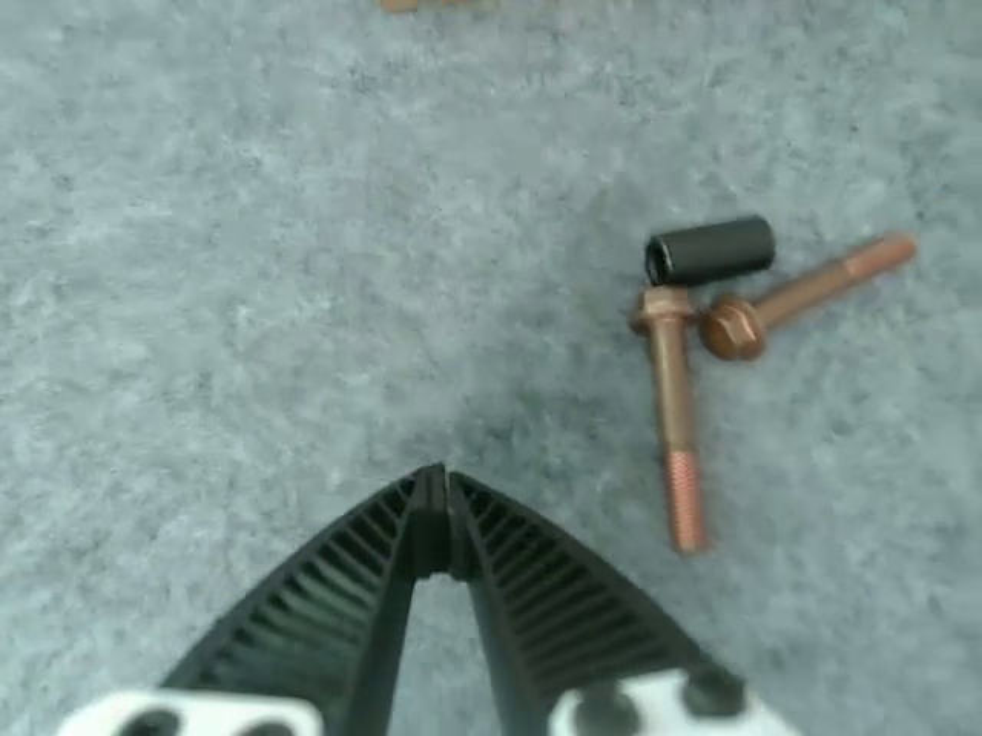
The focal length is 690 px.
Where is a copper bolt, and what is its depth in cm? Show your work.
Position in the image: (663, 315)
Endpoints: (660, 287), (677, 551)
Size in the image = √((677 − 660)² + (551 − 287)²) = 265 px
True size ≈ 7.4 cm
Depth = focal length × true size ÷ size in the image = 690 × 7.4 ÷ 265 = 19.3 cm
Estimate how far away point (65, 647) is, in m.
0.180
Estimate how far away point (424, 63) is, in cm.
24.3
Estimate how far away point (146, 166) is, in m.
0.225
